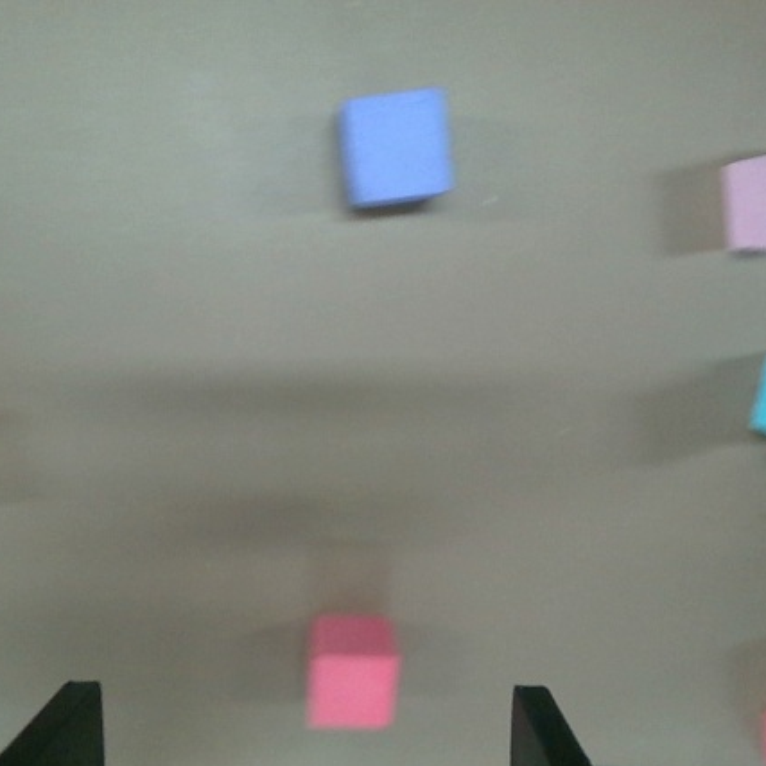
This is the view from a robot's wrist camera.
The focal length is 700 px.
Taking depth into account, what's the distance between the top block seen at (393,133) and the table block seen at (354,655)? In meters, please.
0.352
